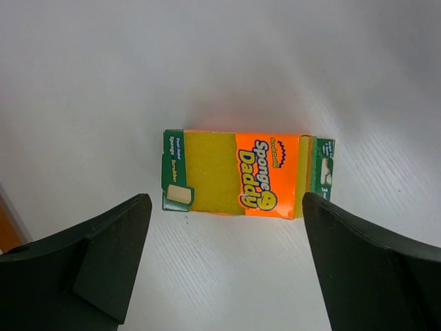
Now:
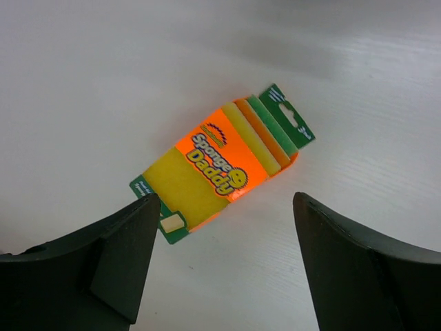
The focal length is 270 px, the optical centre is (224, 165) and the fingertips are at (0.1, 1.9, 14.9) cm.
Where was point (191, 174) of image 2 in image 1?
[230, 168]
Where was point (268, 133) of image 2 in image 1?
[309, 180]
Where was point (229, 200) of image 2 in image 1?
[245, 212]
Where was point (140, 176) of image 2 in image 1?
[181, 133]
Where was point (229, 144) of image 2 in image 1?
[282, 169]
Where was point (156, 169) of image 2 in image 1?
[201, 138]
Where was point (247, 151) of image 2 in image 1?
[292, 186]
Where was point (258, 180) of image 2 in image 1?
[281, 214]
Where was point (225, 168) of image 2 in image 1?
[264, 186]
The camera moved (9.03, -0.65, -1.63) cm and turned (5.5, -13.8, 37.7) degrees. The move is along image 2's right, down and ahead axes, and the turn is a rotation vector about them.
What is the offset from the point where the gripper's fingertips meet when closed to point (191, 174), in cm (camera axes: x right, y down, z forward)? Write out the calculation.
Match in image 1: (230, 168)
Lens distortion: small
Corrected for the turn = (230, 168) rotated by (-5.5, 13.8, -37.7) degrees = (301, 167)
Shift in x = 301 - 191 = 110 px
Pixels from centre = 301 - 224 = 77 px
Depth = (focal length * move right - pixels from centre * move ahead) / shift = (270 * 9.03 - 77 * (-1.63)) / 110 = (2438.1 - (-125.51)) / 110 = 2563.61 / 110 = 23.3 cm
Right of the camera = (x - centre x) * depth / focal length = (191 - 224) * 23.3 / 270 = -2.8 cm
Down from the camera = (y - centre y) * depth / focal length = (174 - 165) * 23.3 / 270 = 0.8 cm
Offset = (right, down, depth) - fingertips = (-2.8, 0.8, 23.3) - (0.1, 1.9, 14.9) = (-2.9, -1.1, 8.4) cm
Between the fingers? no
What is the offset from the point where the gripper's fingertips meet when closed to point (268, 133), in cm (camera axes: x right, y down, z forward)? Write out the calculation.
Match in image 1: (309, 180)
Lens distortion: small
Corrected for the turn = (309, 180) rotated by (-5.5, 13.8, -37.7) degrees = (382, 124)
Shift in x = 382 - 268 = 114 px
Pixels from centre = 382 - 224 = 158 px
Depth = (focal length * move right - pixels from centre * move ahead) / shift = (270 * 9.03 - 158 * (-1.63)) / 114 = (2438.1 - (-257.54)) / 114 = 2695.64 / 114 = 23.6 cm
Right of the camera = (x - centre x) * depth / focal length = (268 - 224) * 23.6 / 270 = 3.8 cm
Down from the camera = (y - centre y) * depth / focal length = (133 - 165) * 23.6 / 270 = -2.8 cm
Offset = (right, down, depth) - fingertips = (3.8, -2.8, 23.6) - (0.1, 1.9, 14.9) = (3.7, -4.7, 8.7) cm
Between the fingers? no
